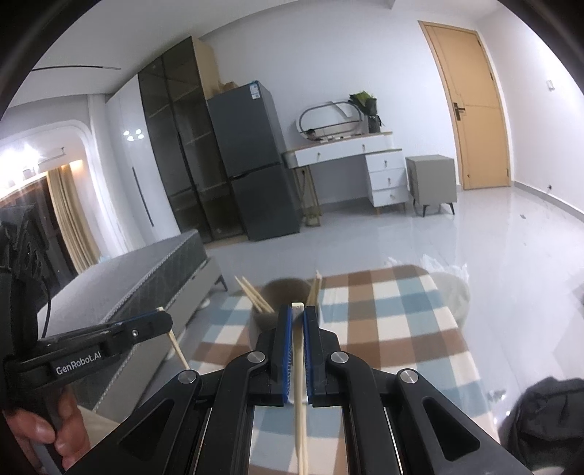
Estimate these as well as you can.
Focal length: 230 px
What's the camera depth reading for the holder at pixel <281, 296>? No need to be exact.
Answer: 0.3 m
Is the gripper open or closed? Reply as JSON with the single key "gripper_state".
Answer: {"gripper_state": "closed"}
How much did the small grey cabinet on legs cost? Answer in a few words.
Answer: Can't tell from the photo.
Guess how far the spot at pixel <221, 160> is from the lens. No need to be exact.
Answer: 1.8 m
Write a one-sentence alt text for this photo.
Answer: A wide-angle view of a room with a gripper reaching towards a dark container of wooden sticks on a checked cloth.
